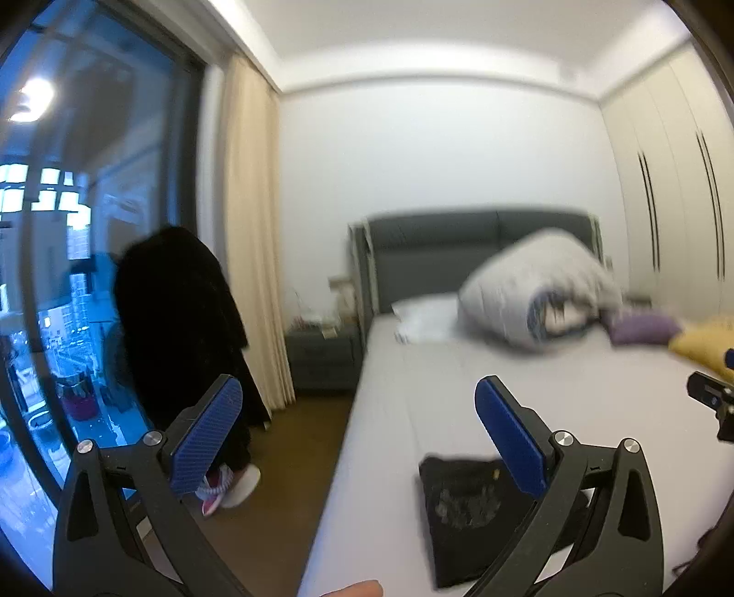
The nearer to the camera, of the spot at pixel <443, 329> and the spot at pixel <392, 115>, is the spot at pixel <443, 329>.
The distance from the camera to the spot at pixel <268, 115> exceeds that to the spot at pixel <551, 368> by 3.0 feet.
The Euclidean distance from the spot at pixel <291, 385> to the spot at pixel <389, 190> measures 4.8 feet.
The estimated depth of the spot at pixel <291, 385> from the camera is 5.6 feet.
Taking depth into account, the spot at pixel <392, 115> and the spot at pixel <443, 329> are 5.2 feet apart.
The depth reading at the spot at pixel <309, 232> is 6.4 feet.
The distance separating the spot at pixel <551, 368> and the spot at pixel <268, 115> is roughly 7.2 feet.
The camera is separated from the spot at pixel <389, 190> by 6.1 feet.
